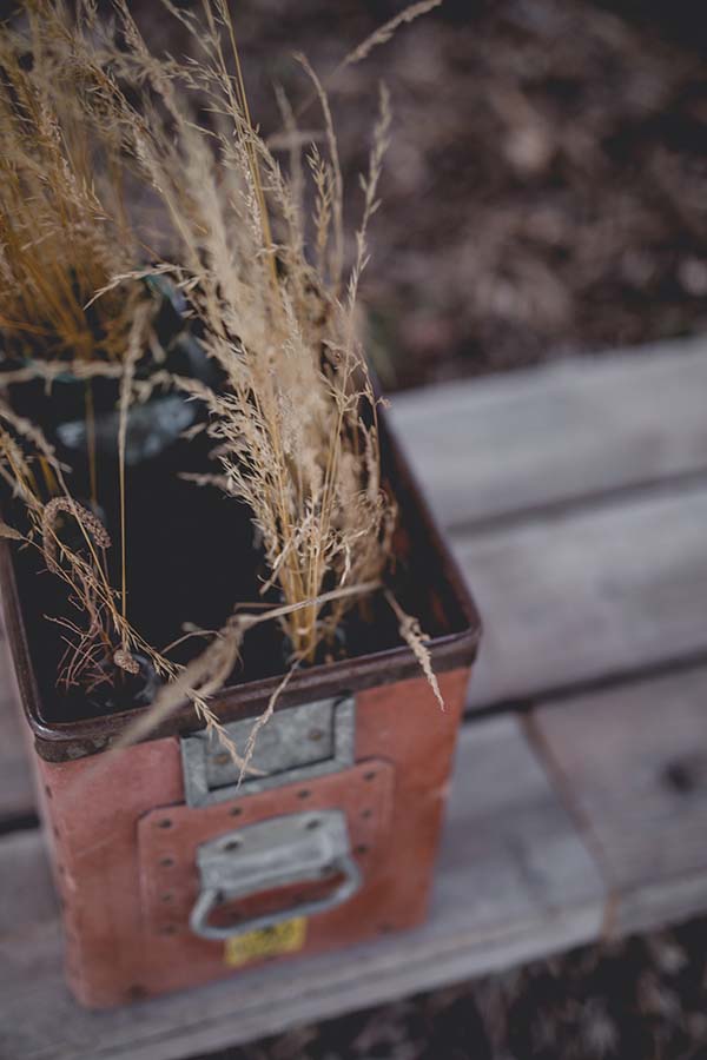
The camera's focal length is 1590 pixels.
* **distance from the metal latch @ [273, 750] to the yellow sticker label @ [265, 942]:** 0.186 m
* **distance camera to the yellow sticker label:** 0.920 m
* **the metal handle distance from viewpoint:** 0.836 m
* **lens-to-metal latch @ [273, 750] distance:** 0.786 m
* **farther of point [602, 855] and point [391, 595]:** point [602, 855]
